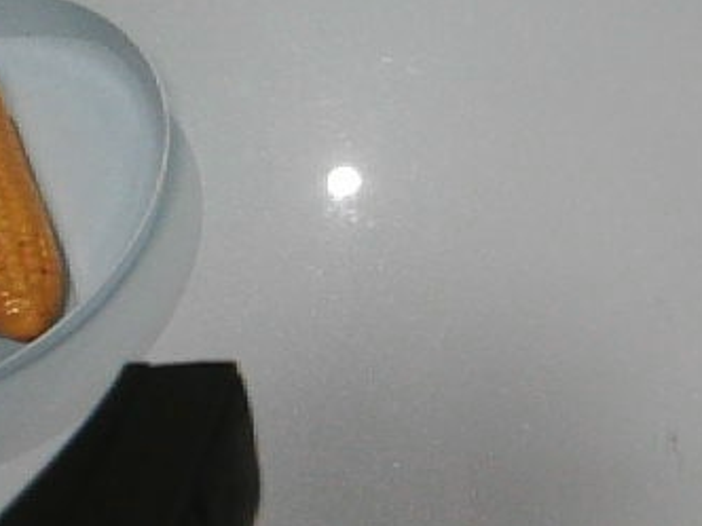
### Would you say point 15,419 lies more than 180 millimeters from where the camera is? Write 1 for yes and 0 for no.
1

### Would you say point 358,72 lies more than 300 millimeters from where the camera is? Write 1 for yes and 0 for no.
1

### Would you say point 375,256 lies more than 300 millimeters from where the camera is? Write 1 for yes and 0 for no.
1

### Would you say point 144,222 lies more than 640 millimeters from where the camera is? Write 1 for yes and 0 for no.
0

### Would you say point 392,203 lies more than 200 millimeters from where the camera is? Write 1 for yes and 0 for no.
1

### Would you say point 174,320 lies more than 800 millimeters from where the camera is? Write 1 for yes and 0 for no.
0

